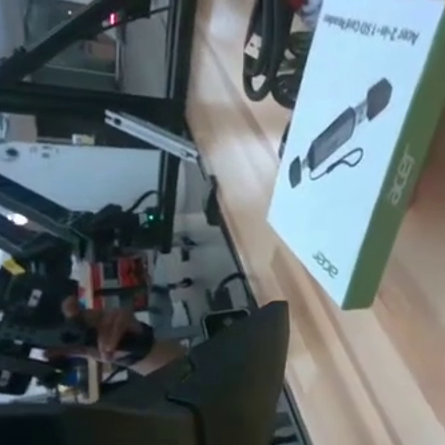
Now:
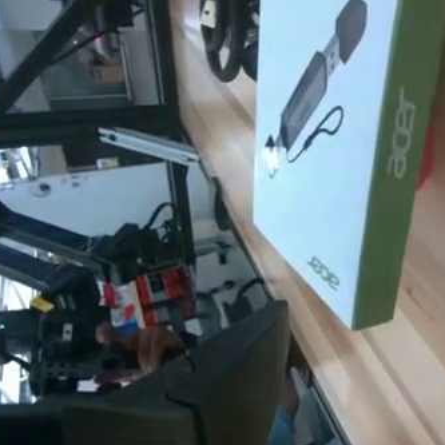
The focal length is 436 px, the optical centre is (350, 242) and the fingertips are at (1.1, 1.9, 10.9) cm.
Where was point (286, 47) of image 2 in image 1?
[324, 96]
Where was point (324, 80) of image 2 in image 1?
[351, 128]
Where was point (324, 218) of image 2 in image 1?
[333, 223]
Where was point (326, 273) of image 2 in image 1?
[328, 265]
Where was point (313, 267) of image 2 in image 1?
[317, 260]
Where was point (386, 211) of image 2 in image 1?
[382, 226]
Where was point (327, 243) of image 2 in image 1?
[330, 242]
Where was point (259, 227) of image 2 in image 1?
[271, 225]
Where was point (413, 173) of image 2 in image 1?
[404, 202]
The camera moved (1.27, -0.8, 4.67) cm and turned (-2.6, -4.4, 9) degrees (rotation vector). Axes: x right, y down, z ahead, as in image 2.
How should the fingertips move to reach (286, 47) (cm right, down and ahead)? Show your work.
In image 1: (324, 96)
Lens distortion: small
Corrected for the turn = (324, 96) rotated by (2.6, 4.4, -9) degrees = (333, 78)
Shift in x = 333 − 286 = 47 px
Pixels from centre = 333 − 350 = -17 px
Depth = (focal length × move right − pixels from centre × move ahead) / shift = (436 × 1.27 − (-17) × 4.67) / 47 = (553.72 − (-79.39)) / 47 = 633.11 / 47 = 13.5 cm
Right of the camera = (x − centre x) × depth / focal length = (286 − 350) × 13.5 / 436 = -2.0 cm
Down from the camera = (y − centre y) × depth / focal length = (47 − 242) × 13.5 / 436 = -6.0 cm
Offset = (right, down, depth) − fingertips = (-2.0, -6.0, 13.5) − (1.1, 1.9, 10.9) = (-3.1, -7.9, 2.6) cm
Between the fingers? no
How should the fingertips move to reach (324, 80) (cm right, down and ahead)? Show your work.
In image 1: (351, 128)
Lens distortion: small
Corrected for the turn = (351, 128) rotated by (2.6, 4.4, -9) degrees = (365, 105)
Shift in x = 365 − 324 = 41 px
Pixels from centre = 365 − 350 = 15 px
Depth = (focal length × move right − pixels from centre × move ahead) / shift = (436 × 1.27 − 15 × 4.67) / 41 = (553.72 − 70.05) / 41 = 483.67 / 41 = 11.8 cm
Right of the camera = (x − centre x) × depth / focal length = (324 − 350) × 11.8 / 436 = -0.7 cm
Down from the camera = (y − centre y) × depth / focal length = (80 − 242) × 11.8 / 436 = -4.4 cm
Offset = (right, down, depth) − fingertips = (-0.7, -4.4, 11.8) − (1.1, 1.9, 10.9) = (-1.8, -6.3, 0.9) cm
Between the fingers? no
